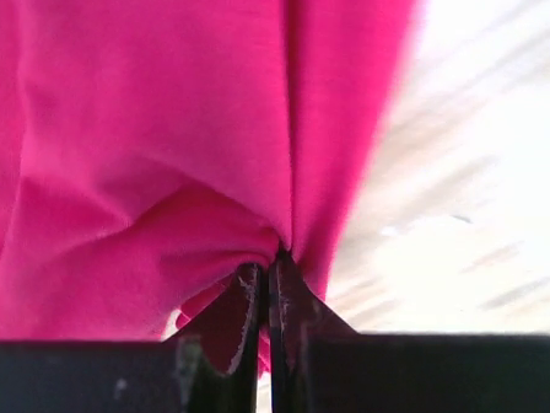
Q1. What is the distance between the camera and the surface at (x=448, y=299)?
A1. Around 6.5 inches

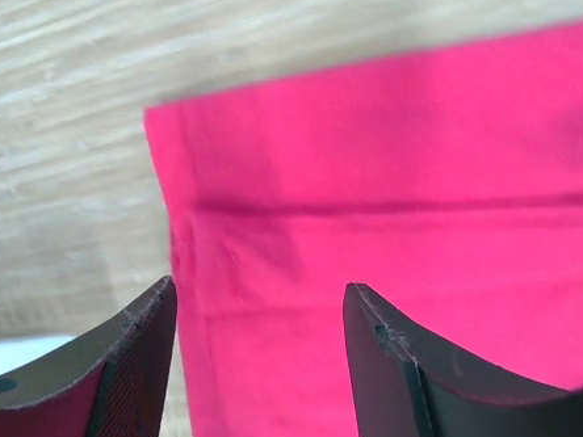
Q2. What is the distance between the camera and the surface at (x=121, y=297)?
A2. Around 10.7 inches

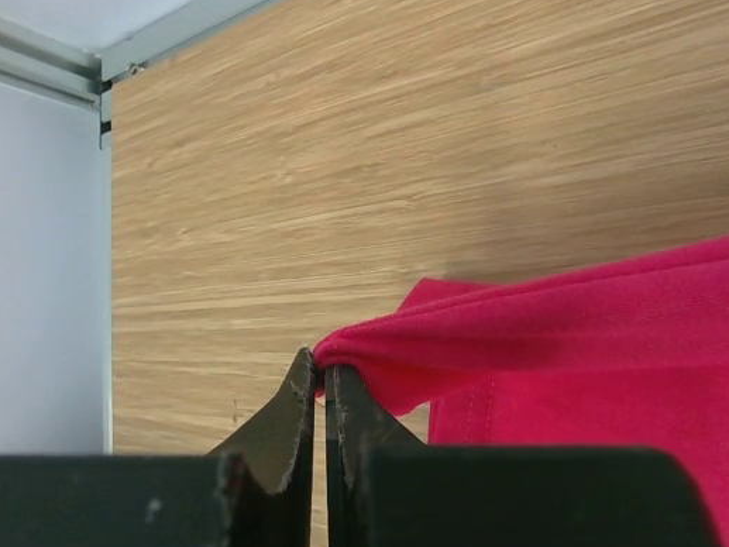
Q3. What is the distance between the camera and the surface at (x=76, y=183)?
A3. Around 15.7 inches

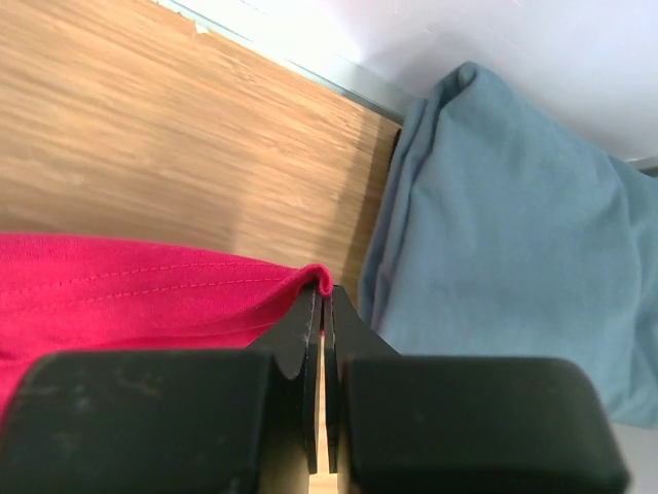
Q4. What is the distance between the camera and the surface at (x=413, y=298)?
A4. Around 7.8 inches

